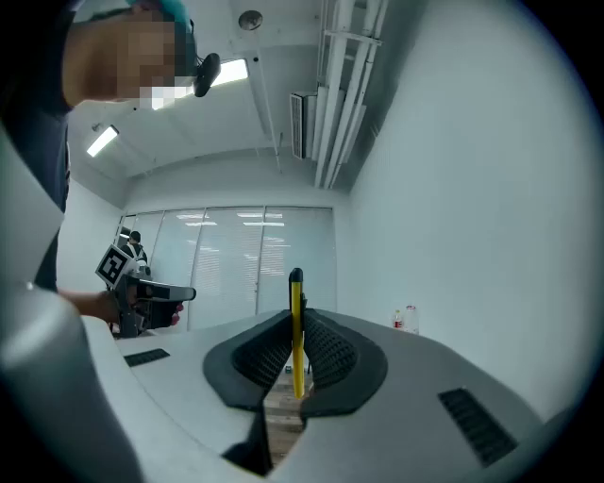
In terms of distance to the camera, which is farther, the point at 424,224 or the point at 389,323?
the point at 389,323

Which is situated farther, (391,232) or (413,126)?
(391,232)

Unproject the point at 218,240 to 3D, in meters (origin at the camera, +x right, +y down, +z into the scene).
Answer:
(-1.299, 0.008, 2.086)

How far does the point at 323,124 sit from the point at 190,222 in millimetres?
2577

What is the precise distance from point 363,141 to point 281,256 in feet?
6.503

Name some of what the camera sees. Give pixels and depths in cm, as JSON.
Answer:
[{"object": "thin yellow utility knife", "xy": [295, 329], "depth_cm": 9.6}]

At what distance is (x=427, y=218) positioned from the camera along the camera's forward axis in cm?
71.4

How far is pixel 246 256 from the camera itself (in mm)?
2021

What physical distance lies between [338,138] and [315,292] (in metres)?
1.994

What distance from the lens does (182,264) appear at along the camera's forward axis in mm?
1950

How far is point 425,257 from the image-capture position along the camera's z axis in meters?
0.723

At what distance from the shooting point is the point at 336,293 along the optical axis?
1850mm

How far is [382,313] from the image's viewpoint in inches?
43.49

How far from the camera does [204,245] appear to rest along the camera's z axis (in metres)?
2.051

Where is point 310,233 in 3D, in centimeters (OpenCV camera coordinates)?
(16.1, -9.2, 214.6)

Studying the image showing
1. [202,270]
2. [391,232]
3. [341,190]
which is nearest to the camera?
[391,232]

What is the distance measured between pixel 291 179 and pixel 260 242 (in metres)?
1.238

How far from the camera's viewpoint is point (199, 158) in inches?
102.08
